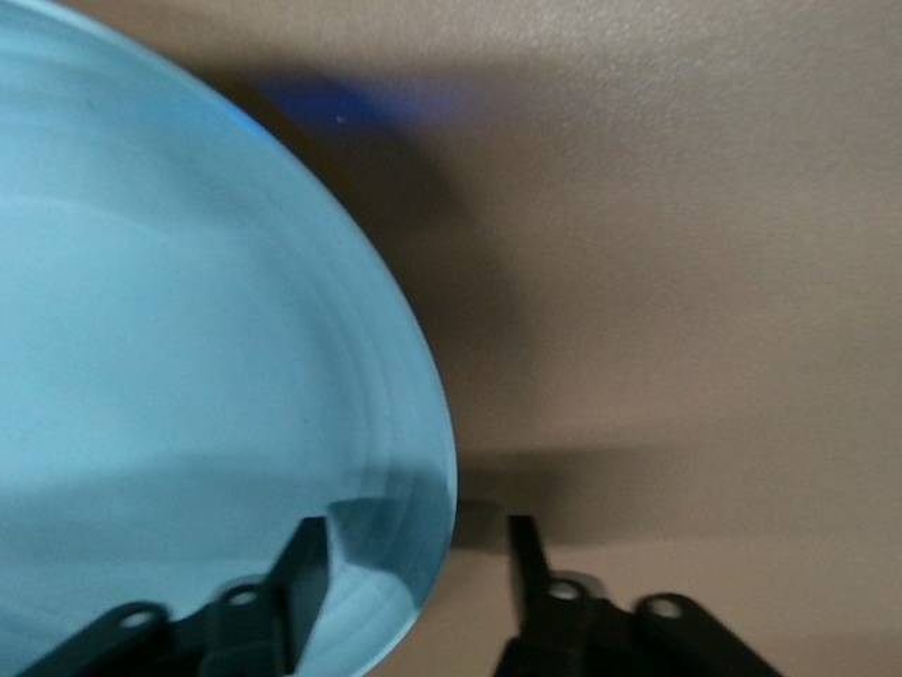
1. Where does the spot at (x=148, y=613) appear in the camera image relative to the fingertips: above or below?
below
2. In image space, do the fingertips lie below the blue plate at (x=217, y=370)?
yes
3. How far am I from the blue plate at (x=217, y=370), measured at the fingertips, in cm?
7.7
